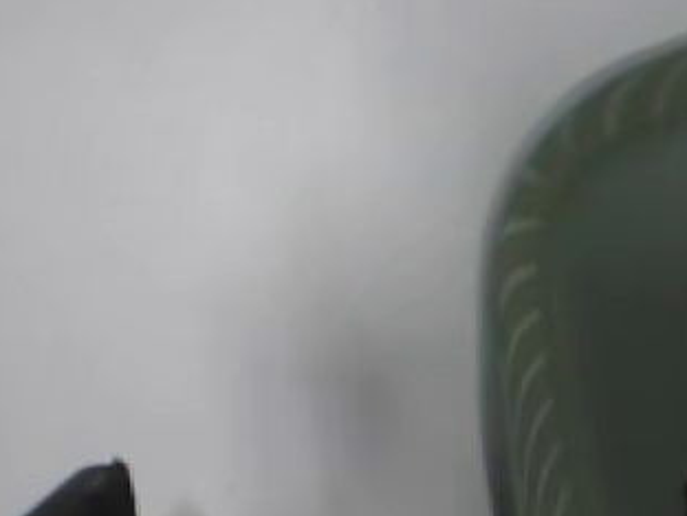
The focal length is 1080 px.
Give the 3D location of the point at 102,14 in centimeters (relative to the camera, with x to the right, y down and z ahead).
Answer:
(-5.3, -5.3, 24.1)

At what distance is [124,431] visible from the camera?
246mm

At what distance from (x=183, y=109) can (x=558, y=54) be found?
83mm

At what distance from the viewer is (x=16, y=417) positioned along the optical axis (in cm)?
24.7

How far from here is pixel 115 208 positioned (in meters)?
0.243

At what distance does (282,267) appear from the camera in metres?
0.242

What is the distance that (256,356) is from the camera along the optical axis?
24.4 cm

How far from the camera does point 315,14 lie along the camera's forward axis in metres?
0.238

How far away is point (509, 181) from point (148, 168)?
8.0 cm

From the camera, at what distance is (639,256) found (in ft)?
0.780

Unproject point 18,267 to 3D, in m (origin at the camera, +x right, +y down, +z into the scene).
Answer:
(-0.072, 0.002, 0.244)

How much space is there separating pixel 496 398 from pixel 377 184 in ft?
0.180

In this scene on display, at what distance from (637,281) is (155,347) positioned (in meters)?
0.109

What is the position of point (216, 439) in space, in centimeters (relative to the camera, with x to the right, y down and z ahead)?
(-2.9, 4.1, 24.6)

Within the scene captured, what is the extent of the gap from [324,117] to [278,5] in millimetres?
26

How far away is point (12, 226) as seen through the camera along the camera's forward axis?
9.61 inches

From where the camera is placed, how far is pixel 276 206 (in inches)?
9.48

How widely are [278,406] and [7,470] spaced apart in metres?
0.063
